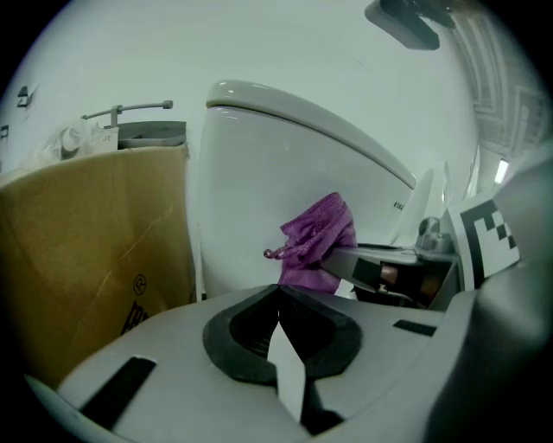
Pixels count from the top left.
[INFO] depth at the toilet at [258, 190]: 5.1 in
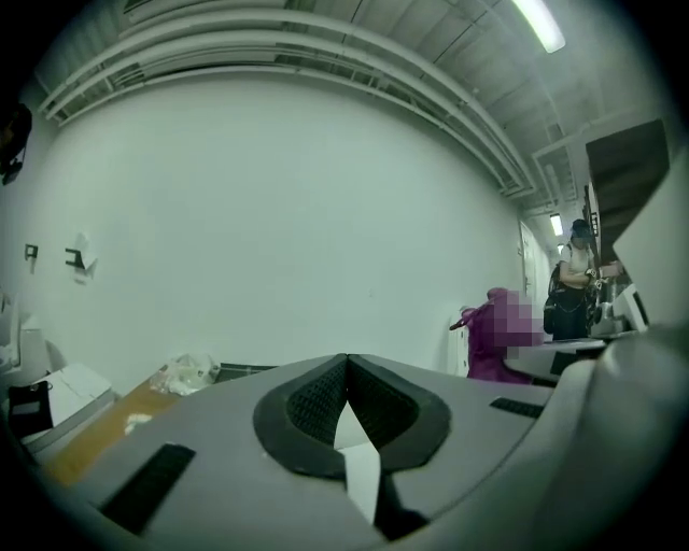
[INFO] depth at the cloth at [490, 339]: 4.7 in
